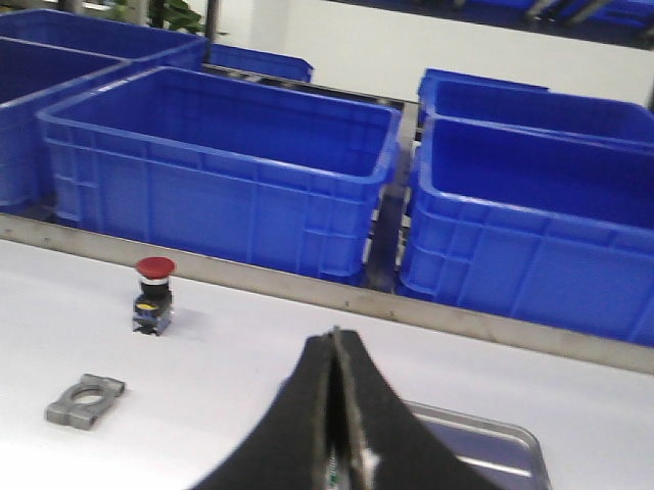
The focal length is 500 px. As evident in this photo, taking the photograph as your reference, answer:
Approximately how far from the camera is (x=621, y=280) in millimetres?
552

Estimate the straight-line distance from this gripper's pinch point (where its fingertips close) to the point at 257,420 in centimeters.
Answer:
35.3

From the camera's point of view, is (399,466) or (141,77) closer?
(399,466)

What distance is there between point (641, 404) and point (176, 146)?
1.905 ft

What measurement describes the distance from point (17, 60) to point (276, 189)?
64.2cm

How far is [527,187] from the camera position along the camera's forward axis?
81.9 centimetres

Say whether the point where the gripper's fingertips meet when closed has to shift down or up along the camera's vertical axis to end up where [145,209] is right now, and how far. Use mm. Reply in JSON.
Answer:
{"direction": "up", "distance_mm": 62}

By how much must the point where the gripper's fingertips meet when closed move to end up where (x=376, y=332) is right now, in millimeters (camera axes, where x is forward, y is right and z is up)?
(480, 59, -85)

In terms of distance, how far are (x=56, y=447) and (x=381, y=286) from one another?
1.247 ft

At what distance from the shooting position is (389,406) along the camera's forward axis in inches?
3.20

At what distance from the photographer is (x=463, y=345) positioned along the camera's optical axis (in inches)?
23.44

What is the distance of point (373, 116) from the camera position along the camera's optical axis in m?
0.83

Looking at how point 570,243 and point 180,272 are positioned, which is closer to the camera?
point 570,243

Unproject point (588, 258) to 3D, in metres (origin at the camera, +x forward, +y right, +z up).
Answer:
(0.547, 0.285, -0.027)

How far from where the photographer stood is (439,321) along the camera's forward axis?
61.1 centimetres

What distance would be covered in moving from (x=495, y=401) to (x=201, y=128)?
64.7 cm

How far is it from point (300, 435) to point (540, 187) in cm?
82.7

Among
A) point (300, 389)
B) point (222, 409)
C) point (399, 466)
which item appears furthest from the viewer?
point (222, 409)

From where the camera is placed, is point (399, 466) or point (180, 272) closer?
point (399, 466)

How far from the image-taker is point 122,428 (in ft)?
1.35

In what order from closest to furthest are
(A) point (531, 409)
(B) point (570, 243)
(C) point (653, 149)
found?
(A) point (531, 409) < (B) point (570, 243) < (C) point (653, 149)

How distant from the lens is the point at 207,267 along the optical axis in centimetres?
64.5

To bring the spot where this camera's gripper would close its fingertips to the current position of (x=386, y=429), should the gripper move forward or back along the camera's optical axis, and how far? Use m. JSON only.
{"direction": "back", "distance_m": 0.041}

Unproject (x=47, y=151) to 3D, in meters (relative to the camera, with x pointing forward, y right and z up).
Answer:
(0.706, -0.385, 0.114)

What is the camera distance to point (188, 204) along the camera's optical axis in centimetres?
62.0

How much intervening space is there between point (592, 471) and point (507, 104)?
2.629 feet

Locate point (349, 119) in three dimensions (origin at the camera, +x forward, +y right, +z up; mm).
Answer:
(836, 43, 188)
